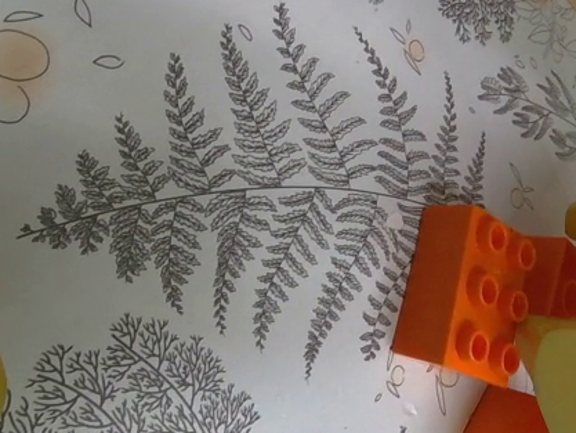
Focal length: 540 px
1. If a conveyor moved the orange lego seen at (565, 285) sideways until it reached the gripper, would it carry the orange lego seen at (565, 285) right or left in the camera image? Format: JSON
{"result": "left"}
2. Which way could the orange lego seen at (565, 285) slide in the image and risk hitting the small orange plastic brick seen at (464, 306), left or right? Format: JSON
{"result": "left"}
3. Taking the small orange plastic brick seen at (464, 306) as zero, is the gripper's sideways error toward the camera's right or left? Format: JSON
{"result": "left"}
